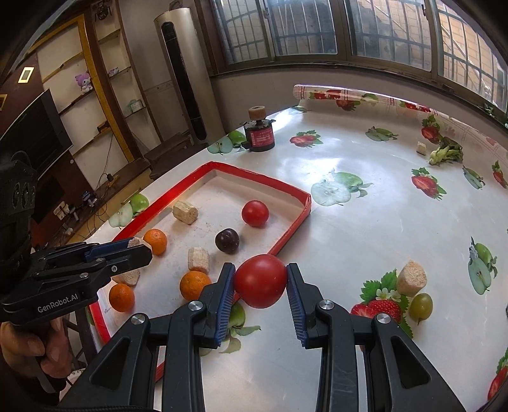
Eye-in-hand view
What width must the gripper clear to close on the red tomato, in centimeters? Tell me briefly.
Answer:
Approximately 3.3 cm.
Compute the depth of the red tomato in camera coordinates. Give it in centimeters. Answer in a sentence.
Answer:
I'd say 10.4 cm.
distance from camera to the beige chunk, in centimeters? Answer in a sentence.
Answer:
It's roughly 13.3 cm from the lens.
